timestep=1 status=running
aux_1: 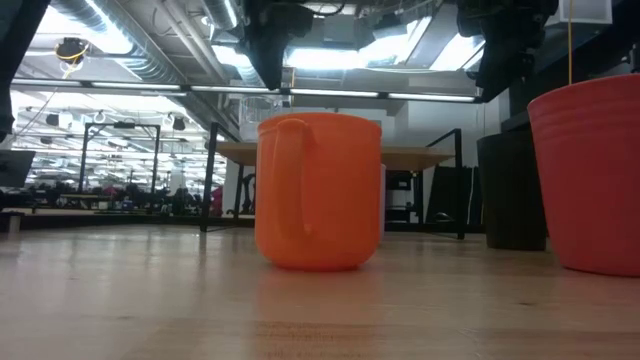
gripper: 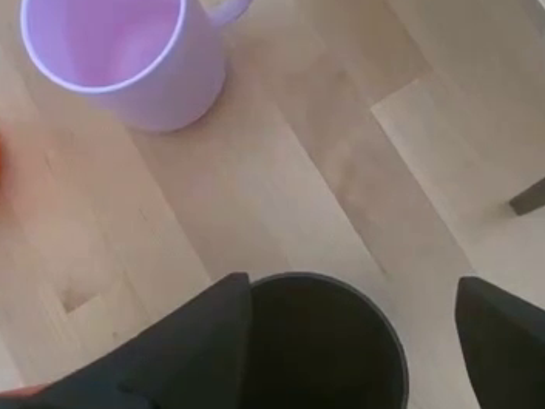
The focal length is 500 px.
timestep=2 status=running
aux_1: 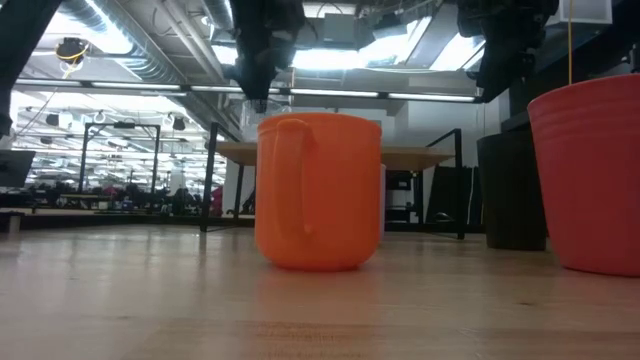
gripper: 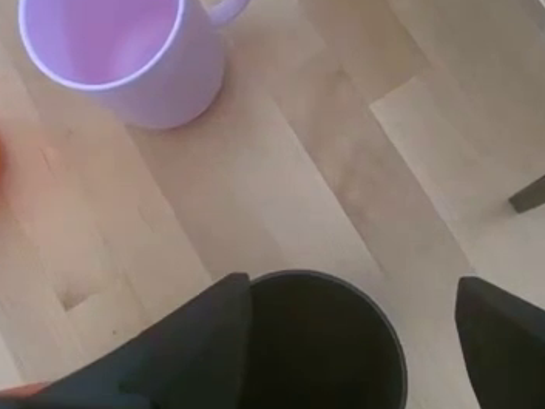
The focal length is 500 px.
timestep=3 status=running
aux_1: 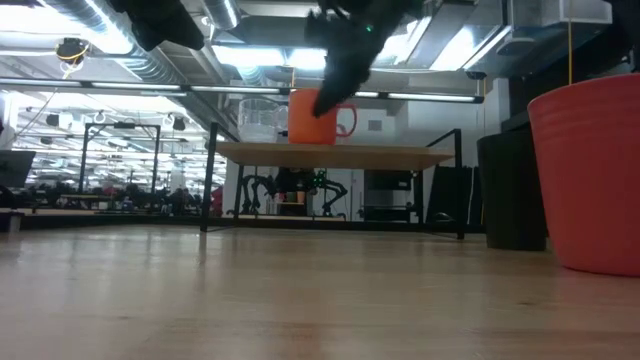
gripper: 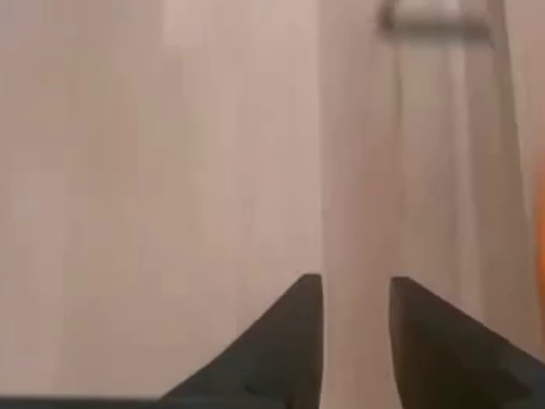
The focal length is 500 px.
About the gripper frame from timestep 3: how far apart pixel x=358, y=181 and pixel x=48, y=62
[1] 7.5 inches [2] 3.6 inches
1
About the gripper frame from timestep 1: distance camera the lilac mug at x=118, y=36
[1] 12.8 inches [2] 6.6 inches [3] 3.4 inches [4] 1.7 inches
1
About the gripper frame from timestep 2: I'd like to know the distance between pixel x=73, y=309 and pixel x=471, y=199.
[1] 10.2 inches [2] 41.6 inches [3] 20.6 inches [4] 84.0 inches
1
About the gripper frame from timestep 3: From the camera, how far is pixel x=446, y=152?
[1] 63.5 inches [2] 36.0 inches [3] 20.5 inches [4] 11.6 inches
4
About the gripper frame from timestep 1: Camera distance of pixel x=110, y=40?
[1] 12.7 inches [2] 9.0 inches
1
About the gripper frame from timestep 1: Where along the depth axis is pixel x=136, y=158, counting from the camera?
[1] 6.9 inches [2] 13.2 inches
2
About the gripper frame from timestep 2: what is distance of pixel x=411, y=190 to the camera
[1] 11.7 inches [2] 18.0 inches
1
